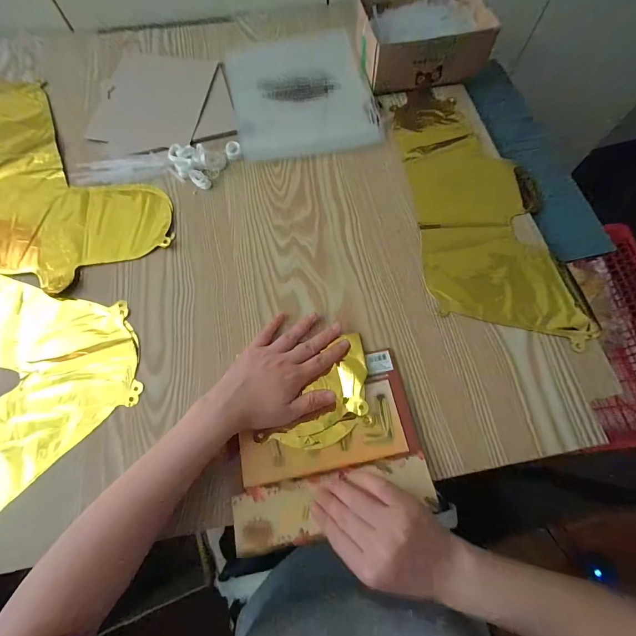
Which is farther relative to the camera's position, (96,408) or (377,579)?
(96,408)

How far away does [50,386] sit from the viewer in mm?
363

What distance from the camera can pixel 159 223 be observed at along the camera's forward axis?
431 mm

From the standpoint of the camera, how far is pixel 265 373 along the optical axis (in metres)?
0.327

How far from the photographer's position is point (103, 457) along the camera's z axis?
335mm

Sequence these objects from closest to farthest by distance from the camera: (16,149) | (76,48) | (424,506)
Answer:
1. (424,506)
2. (16,149)
3. (76,48)

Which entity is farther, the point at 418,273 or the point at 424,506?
the point at 418,273

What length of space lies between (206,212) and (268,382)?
0.860 ft

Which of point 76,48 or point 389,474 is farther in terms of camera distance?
point 76,48

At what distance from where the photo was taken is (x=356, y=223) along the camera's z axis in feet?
1.432

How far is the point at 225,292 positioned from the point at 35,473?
26.7 cm

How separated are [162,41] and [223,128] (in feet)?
0.833

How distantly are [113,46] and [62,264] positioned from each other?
1.417ft

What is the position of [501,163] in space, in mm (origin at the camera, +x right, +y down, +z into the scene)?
(265, -223, 467)

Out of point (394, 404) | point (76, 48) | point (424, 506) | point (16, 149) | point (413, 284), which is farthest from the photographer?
point (76, 48)

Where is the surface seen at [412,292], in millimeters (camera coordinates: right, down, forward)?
(116, -31, 396)

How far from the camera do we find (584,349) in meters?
0.364

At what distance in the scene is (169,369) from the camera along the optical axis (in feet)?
1.205

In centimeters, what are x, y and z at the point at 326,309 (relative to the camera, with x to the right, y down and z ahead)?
(1.0, -1.0, 39.1)

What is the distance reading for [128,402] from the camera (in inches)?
13.97

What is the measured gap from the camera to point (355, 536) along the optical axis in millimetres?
268

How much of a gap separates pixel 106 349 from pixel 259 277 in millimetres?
194

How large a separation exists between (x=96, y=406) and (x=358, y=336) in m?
0.299
